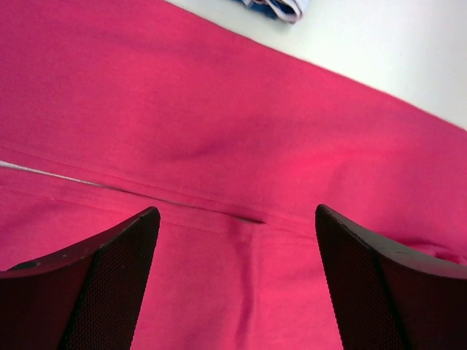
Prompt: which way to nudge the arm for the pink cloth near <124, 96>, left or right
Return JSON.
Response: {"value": "left"}

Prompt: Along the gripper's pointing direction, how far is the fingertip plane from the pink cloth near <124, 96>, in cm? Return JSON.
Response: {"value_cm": 17.2}

